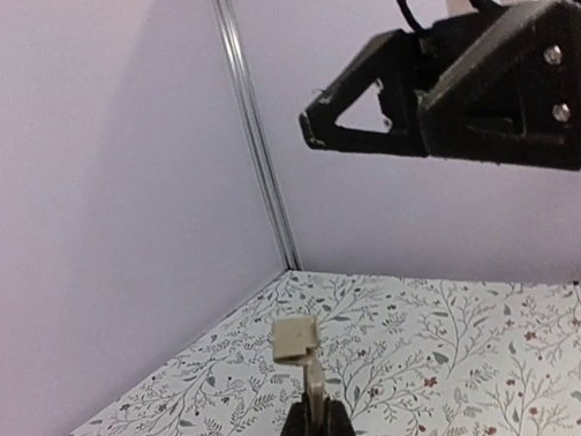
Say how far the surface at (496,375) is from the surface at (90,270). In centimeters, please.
62.0
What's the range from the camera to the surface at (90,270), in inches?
23.2
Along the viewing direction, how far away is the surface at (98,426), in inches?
20.3
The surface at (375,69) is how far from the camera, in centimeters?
16.6
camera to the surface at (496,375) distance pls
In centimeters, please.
42.1
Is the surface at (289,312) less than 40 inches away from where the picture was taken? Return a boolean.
True
